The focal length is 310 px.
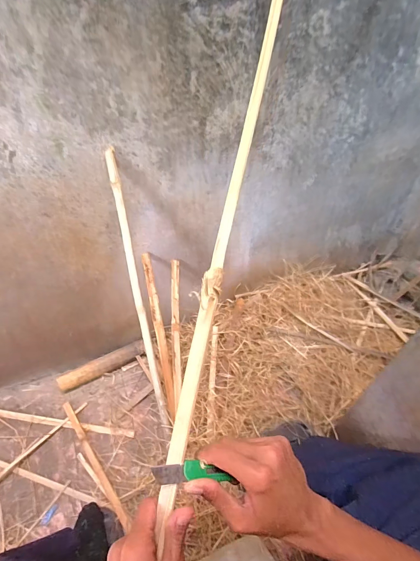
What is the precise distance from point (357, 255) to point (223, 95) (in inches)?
33.90

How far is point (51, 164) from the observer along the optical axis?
68.9cm

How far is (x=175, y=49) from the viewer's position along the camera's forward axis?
2.178ft

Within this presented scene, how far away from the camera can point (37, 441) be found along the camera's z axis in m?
0.922

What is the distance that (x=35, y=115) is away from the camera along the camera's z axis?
63.4cm

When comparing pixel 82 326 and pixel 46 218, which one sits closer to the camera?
pixel 46 218

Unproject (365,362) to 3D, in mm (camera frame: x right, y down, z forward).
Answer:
(516, 282, 1041)

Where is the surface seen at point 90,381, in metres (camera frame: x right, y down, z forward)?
(-0.436, 0.372, 1.048)

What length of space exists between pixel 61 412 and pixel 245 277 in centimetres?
80.5

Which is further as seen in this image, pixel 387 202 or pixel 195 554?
pixel 387 202

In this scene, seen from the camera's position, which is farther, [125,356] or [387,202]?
[387,202]

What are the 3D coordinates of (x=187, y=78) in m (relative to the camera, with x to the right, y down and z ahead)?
(-0.051, -0.411, 0.706)

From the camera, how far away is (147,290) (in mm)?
910

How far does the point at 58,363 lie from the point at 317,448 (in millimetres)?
904

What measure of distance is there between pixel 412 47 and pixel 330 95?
0.218 meters

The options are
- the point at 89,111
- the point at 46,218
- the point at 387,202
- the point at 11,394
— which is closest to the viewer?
the point at 89,111

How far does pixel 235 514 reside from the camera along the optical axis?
0.274 meters

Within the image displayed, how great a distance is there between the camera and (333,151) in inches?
38.25

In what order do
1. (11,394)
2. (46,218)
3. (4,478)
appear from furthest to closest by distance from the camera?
(11,394) → (4,478) → (46,218)

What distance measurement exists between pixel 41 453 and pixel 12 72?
0.996 m

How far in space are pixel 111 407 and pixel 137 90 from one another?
35.99 inches

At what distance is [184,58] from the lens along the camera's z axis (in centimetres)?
68.1

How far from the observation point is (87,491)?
814 millimetres
